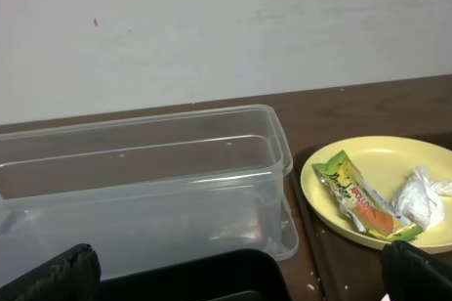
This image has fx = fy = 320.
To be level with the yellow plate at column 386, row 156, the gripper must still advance 10.8 in.
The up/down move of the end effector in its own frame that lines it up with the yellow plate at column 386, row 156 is 4.3 in down.
